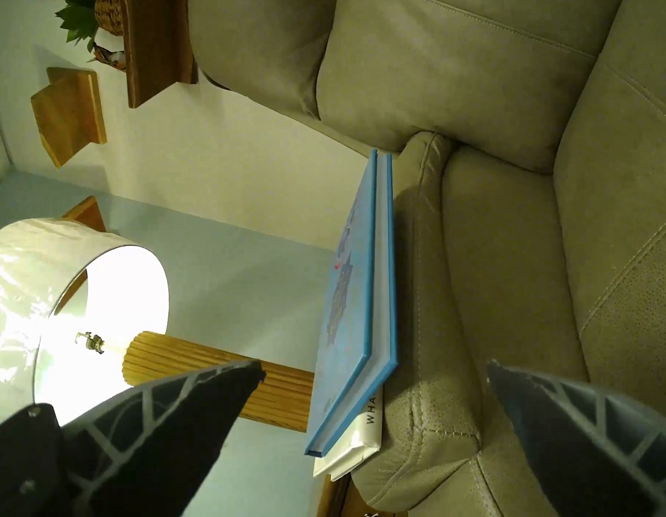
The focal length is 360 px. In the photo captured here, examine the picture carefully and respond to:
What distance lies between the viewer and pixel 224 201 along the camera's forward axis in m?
1.509

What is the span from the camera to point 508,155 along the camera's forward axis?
46.7 centimetres

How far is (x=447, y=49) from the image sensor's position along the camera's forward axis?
39.8 centimetres

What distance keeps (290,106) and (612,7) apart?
504 millimetres

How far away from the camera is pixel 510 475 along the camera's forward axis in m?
0.180

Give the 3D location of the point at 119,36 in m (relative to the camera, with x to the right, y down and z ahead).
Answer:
(-0.650, -0.667, 0.988)

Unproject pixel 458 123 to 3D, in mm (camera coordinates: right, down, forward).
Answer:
(163, -181, 454)

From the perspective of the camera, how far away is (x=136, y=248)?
754 mm

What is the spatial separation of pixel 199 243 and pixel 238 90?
0.940 m

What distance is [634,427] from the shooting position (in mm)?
56

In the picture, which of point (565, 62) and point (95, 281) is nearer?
point (565, 62)

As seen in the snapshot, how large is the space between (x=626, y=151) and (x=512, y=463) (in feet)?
0.800

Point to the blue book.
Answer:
[348, 311]

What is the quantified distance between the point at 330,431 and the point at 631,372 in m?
0.194

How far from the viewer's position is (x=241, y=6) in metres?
0.514

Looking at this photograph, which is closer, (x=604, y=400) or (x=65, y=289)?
(x=604, y=400)

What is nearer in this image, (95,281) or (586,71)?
(586,71)

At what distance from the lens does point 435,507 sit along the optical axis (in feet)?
0.720
